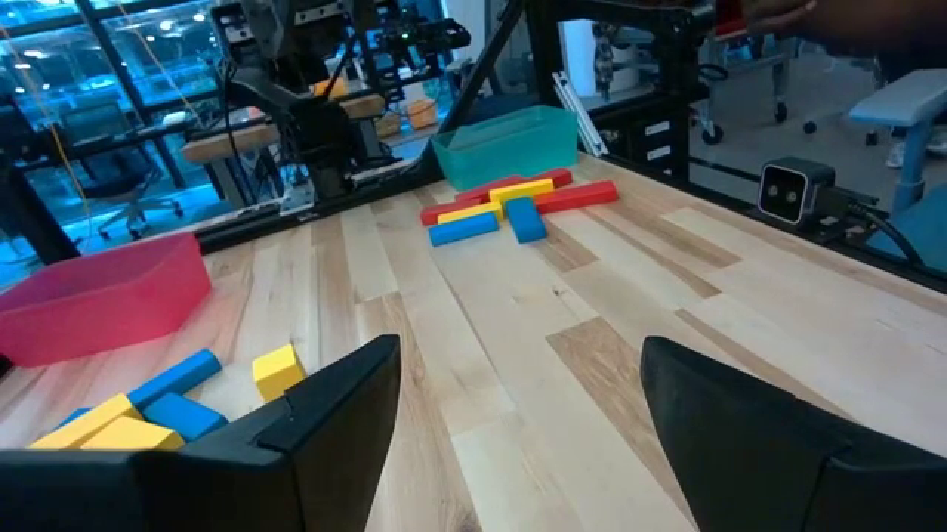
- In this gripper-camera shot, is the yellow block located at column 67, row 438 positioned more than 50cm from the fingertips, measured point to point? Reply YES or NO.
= NO.
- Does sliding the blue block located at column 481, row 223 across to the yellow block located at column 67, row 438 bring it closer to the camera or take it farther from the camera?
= closer
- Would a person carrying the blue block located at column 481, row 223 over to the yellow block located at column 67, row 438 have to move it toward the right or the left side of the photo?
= left
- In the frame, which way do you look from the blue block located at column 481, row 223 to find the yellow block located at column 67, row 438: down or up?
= down
